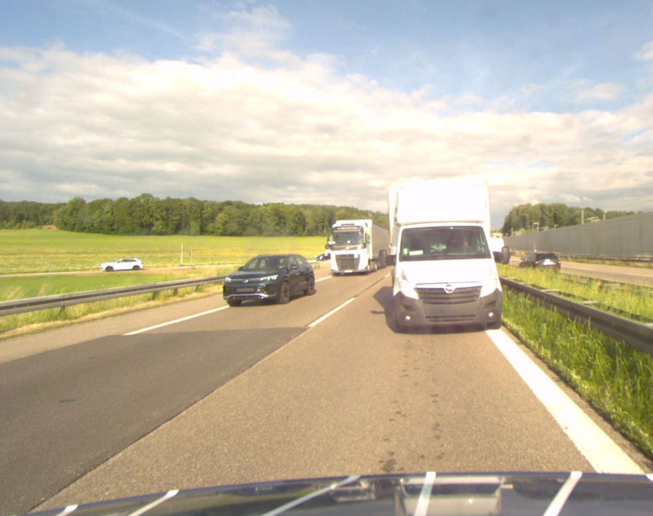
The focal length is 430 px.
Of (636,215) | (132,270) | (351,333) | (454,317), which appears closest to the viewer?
(454,317)

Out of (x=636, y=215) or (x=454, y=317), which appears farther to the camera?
(x=636, y=215)

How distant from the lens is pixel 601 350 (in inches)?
178

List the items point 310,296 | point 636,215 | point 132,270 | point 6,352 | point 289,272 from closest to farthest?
point 6,352
point 289,272
point 310,296
point 636,215
point 132,270

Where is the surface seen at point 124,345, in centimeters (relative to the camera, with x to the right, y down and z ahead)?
(-386, 176, 999)

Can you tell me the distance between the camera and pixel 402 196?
900 centimetres

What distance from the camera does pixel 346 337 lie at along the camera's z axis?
869 centimetres

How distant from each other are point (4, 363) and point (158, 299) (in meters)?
8.02

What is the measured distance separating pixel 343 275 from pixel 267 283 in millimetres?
17098

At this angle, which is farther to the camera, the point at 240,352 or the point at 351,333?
the point at 351,333

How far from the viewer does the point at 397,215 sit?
28.7 ft

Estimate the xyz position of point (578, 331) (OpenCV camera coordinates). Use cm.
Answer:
(327, 97, 500)

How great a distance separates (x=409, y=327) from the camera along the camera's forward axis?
7.21m

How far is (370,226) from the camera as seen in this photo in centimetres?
3124

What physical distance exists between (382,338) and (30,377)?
5.44 m

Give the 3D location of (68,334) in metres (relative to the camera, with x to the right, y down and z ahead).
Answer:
(-5.77, 1.81, 11.98)

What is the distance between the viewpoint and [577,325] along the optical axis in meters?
5.38

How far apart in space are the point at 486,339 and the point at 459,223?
240 cm

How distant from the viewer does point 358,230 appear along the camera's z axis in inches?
1152

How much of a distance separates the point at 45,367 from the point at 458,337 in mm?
6947

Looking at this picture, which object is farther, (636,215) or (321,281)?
(636,215)

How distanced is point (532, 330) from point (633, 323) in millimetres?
1857

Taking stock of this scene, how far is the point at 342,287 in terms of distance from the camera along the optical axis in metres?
21.2
